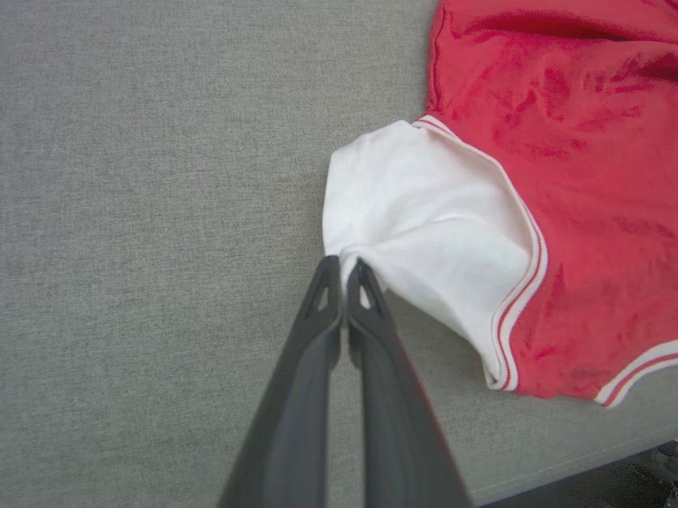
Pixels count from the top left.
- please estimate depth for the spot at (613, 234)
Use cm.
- Depth: 21.0 centimeters.
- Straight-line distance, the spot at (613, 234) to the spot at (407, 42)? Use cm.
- I get 17.7 centimeters.
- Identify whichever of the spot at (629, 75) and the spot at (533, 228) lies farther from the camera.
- The spot at (629, 75), I'd say.
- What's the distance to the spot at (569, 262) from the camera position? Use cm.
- About 19.8 centimeters.
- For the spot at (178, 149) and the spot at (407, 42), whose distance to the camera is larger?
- That's the spot at (407, 42).
